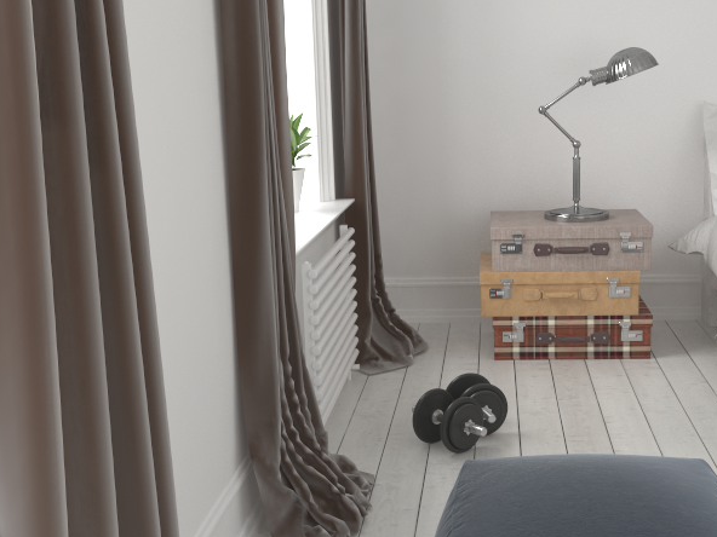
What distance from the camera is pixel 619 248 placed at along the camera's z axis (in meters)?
4.22

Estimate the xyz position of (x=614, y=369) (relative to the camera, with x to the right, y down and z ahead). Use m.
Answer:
(1.01, 0.40, 4.17)

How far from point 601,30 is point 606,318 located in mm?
1366

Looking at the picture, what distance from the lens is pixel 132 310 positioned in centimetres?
140

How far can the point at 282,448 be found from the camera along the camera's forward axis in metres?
2.75

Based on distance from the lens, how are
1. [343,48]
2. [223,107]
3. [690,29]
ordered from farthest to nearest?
[690,29] > [343,48] > [223,107]

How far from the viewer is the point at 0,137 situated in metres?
1.16

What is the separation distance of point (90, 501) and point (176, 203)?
982mm

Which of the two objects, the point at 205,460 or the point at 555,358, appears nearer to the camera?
the point at 205,460

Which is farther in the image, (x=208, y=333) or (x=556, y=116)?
(x=556, y=116)

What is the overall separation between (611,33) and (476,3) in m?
0.62

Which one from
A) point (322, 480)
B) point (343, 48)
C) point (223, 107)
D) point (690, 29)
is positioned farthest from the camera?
point (690, 29)

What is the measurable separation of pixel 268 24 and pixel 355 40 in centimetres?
150

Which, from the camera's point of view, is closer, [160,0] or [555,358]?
[160,0]

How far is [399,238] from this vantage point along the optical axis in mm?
5049

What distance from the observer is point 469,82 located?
192 inches

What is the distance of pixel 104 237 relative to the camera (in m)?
1.38

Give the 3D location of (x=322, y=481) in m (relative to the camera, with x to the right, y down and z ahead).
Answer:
(-0.09, 0.55, 2.80)

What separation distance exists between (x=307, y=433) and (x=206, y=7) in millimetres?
1120

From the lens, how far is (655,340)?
4581 mm

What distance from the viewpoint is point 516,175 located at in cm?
493

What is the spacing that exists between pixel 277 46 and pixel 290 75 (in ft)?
4.45

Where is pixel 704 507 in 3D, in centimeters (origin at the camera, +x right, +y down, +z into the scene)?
(62, 43, 188)
